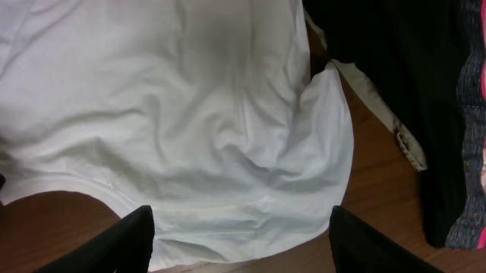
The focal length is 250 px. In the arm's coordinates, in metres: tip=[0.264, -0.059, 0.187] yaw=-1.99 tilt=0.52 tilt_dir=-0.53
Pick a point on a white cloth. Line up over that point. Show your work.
White cloth: pixel (168, 114)
Going straight down, the gripper lands at: (231, 179)
Offset right in the image ≈ -0.075 m
Offset up in the image ≈ 0.076 m
Image right, in the arm's axes = (cos(yaw), sin(yaw)) = (cos(-1.99), sin(-1.99)) = (-0.407, -0.913)
Image up, in the arm's axes = (-sin(yaw), cos(yaw)) = (0.913, -0.407)
Move = offset right × image right + offset up × image up = -0.075 × (-0.407, -0.913) + 0.076 × (0.913, -0.407) = (0.100, 0.038) m
New position = tip + move = (0.264, -0.059) + (0.100, 0.038) = (0.364, -0.021) m
Length of the move = √(0.100² + 0.038²) = 0.107 m
Lined up before the move (within 0.02 m)? 0.107 ≥ 0.02, so no
